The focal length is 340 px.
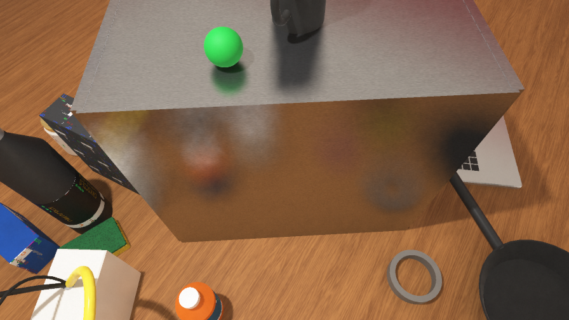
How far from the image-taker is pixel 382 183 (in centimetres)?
53.3

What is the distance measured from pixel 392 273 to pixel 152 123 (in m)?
0.515

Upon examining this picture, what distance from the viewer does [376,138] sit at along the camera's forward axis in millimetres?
426

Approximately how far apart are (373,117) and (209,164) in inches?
8.68

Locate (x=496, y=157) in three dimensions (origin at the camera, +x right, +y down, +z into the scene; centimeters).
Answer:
(50.0, -0.7, 80.3)

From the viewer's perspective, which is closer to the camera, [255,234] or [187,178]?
[187,178]

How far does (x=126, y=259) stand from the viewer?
2.285 ft

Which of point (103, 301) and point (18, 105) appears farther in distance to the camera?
point (18, 105)

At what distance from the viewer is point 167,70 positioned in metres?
0.390

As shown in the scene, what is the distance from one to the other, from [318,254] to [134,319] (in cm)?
37.0

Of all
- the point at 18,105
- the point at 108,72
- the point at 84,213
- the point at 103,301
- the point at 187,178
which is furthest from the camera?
the point at 18,105

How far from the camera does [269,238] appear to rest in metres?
0.717

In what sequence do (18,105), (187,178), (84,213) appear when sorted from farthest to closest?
(18,105), (84,213), (187,178)

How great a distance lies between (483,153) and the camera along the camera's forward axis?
31.80 inches

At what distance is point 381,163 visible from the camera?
48.0cm

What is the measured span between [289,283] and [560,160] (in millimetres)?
703

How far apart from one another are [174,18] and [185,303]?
41.2 centimetres

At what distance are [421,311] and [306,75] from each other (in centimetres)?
51.2

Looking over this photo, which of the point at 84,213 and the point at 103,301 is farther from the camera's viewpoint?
the point at 84,213

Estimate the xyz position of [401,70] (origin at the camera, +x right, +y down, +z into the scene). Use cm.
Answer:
(13.2, -10.1, 38.6)

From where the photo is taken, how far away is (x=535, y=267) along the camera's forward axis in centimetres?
67.5

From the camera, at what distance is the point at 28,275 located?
26.81 inches

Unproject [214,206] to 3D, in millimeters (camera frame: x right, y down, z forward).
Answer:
(-117, 78, 572)
